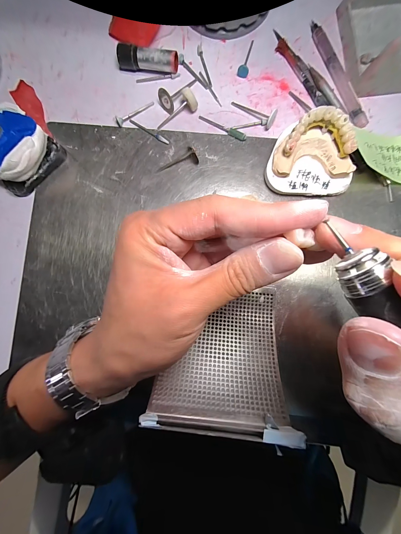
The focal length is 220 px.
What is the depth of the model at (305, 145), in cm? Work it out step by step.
Edges: (265, 167), (356, 167)
True span across the view ≈ 8.4 cm
Apparent span = 356 − 265 = 91 px
Depth = focal length × true span / apparent span = 220 × 8.4 / 91 = 20.3 cm
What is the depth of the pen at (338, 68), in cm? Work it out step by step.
Edges: (311, 20), (364, 127)
True span across the view ≈ 11.9 cm
Apparent span = √((364 − 311)² + (127 − 20)²) = 119 px
Depth = focal length × true span / apparent span = 220 × 11.9 / 119 = 22.0 cm
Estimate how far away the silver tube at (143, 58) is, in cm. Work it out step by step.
Edges: (116, 56), (178, 64)
True span across the view ≈ 6.3 cm
Apparent span = √((178 − 116)² + (64 − 56)²) = 63 px
Depth = focal length × true span / apparent span = 220 × 6.3 / 63 = 22.0 cm
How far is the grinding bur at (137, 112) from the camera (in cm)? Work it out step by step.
Edges: (115, 121), (154, 105)
True span across the view ≈ 4.3 cm
Apparent span = √((154 − 115)² + (121 − 105)²) = 42 px
Depth = focal length × true span / apparent span = 220 × 4.3 / 42 = 22.5 cm
